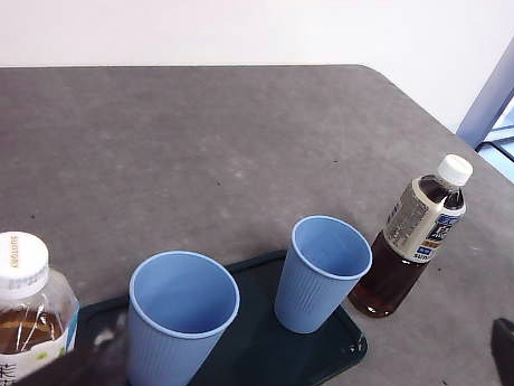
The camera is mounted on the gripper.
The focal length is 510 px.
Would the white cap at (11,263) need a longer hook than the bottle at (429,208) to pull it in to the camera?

no

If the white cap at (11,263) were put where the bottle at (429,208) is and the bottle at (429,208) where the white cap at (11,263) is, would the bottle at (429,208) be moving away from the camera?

no

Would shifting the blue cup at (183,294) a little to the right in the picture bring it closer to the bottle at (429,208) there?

yes

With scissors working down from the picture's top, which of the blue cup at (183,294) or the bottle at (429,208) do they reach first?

the bottle

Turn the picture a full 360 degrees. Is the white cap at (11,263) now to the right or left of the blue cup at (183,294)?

left

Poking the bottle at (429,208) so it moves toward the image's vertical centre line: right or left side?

right

